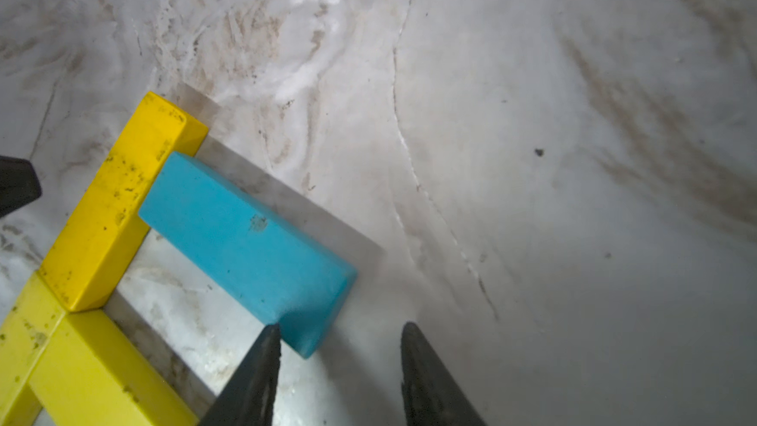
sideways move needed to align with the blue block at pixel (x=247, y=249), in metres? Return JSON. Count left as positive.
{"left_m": 0.035}
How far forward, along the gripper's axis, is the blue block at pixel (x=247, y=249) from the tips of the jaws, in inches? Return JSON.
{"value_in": 0.8}
